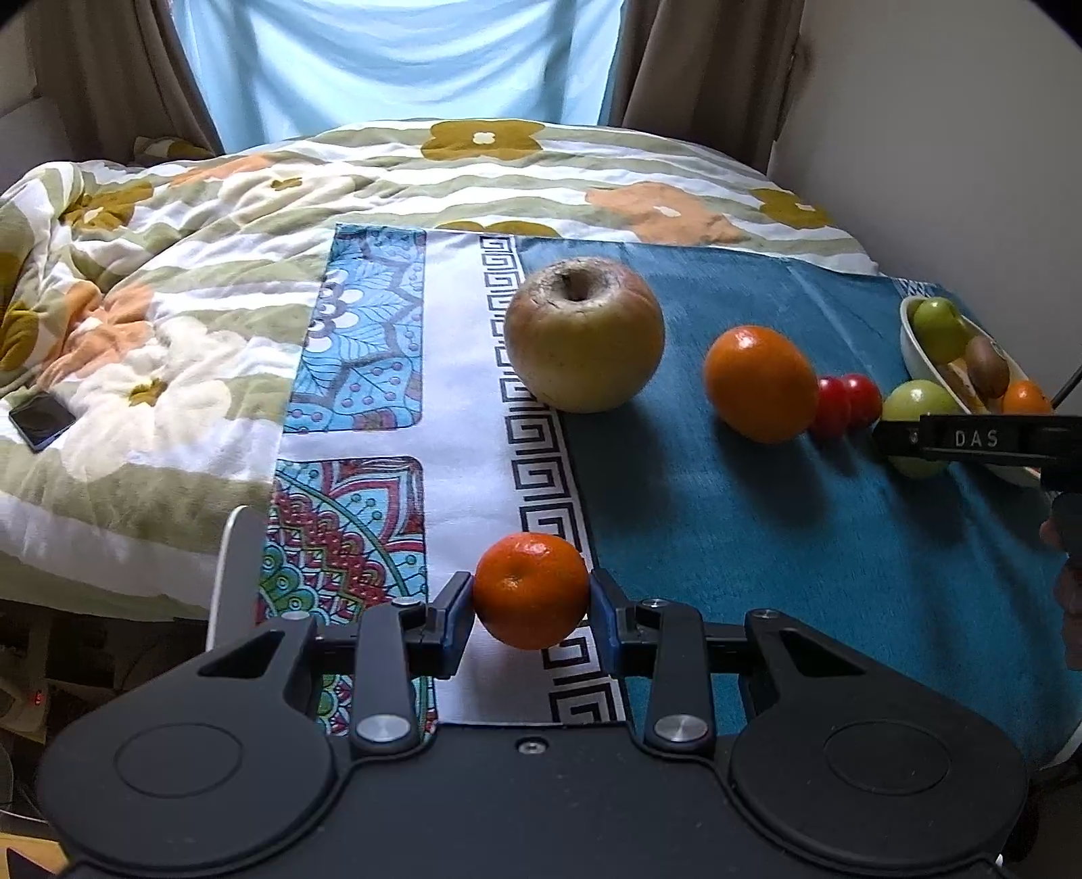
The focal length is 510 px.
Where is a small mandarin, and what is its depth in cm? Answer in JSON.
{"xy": [531, 590], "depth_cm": 13.4}
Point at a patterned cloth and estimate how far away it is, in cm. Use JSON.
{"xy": [467, 378], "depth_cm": 24.8}
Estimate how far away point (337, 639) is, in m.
0.098
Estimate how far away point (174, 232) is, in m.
0.676
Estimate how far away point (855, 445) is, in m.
0.252
